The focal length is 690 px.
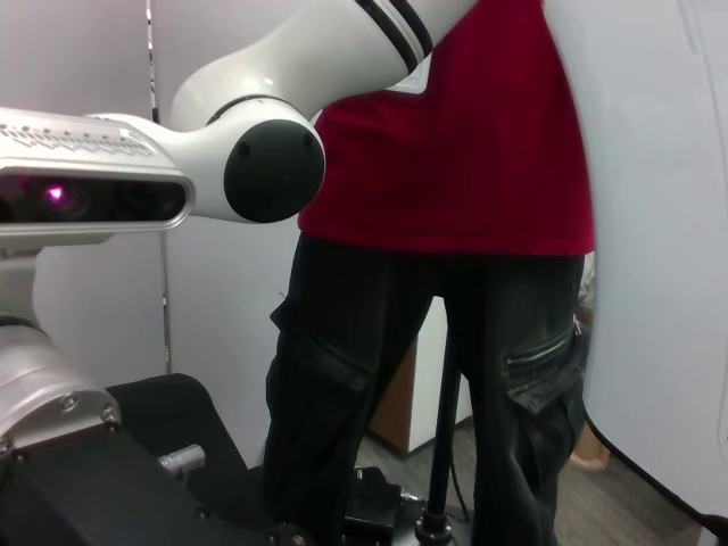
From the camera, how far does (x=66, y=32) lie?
1.12 m

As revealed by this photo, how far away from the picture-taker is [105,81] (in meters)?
1.17

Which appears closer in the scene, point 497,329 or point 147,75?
point 497,329

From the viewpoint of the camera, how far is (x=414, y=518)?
1.48 metres

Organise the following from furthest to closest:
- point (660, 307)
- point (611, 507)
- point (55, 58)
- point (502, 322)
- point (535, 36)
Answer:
point (611, 507)
point (55, 58)
point (502, 322)
point (535, 36)
point (660, 307)

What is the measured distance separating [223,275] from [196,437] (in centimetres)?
71.3

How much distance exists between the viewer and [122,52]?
116.7cm

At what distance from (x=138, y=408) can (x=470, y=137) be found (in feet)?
1.53

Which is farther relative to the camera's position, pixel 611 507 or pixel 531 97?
pixel 611 507

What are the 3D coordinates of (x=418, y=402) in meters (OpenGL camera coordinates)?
(0.152, -0.313, -1.719)

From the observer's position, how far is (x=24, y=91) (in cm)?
111.9

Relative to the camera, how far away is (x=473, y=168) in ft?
2.58

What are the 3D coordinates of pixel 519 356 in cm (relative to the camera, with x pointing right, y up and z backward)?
(20.8, -10.3, -88.8)

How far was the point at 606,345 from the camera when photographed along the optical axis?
361 millimetres

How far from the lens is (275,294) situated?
57.65 inches

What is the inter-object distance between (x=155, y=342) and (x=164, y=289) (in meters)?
0.11

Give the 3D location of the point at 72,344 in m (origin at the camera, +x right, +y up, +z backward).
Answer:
(-0.516, -0.123, -1.267)

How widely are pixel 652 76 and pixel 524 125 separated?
45.3 cm

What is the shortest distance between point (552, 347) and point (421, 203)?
0.26 metres

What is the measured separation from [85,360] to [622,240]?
45.04 inches

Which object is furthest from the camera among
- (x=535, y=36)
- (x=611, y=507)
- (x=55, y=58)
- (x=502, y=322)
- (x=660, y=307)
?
(x=611, y=507)

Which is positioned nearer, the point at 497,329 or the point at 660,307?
the point at 660,307

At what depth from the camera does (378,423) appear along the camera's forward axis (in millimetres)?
1835
